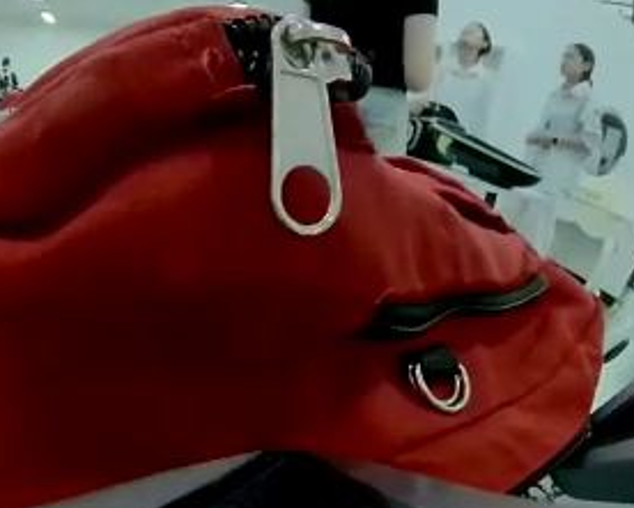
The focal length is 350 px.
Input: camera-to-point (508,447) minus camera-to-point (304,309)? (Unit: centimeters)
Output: 5.2 cm
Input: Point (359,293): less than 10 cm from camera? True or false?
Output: True
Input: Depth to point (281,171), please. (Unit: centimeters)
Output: 5.4 cm
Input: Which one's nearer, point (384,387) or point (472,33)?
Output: Point (384,387)
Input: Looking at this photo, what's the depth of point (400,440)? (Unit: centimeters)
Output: 10.9 cm
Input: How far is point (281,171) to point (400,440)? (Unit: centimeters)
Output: 10.1 cm
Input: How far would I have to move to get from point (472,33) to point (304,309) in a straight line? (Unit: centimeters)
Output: 241.4 cm
